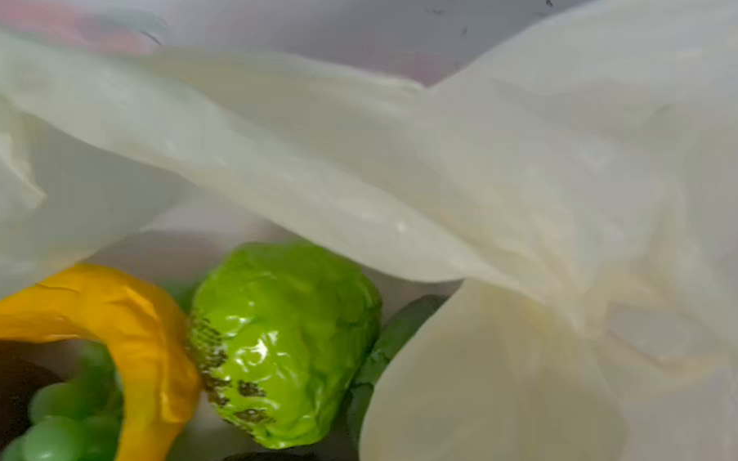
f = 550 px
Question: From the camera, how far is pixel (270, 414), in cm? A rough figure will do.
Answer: ~19cm

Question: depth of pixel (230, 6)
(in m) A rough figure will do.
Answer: ~0.33m

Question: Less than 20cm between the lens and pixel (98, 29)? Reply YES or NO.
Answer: NO

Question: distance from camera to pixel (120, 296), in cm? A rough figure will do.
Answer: ~21cm

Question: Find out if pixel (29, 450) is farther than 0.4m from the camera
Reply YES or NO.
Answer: NO

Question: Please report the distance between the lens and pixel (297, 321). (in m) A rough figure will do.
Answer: ~0.19m

